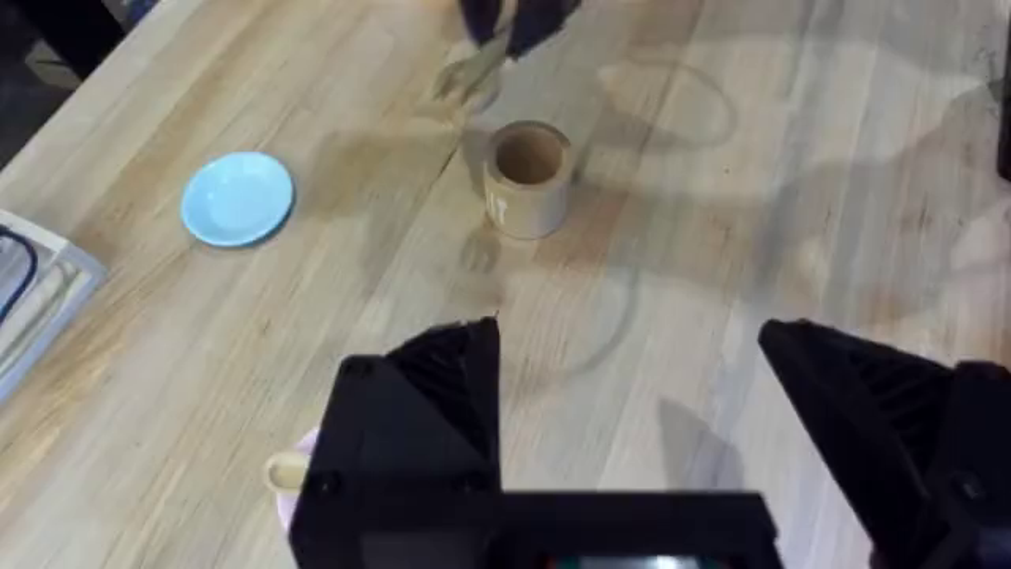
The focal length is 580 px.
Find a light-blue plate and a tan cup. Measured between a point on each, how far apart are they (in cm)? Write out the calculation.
Light-blue plate: pixel (240, 192), depth ≈ 42.4 cm
Tan cup: pixel (528, 160), depth ≈ 39.0 cm
Offset across the image ≈ 21.1 cm
Depth offset = 42.4 - 39.0 = 3.4 cm
Total distance = √(offset across the image² + depth offset²) = √(21.1² + 3.4²) = 21.4 cm
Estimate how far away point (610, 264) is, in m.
0.399
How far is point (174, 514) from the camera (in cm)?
33.5
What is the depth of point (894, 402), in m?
0.128
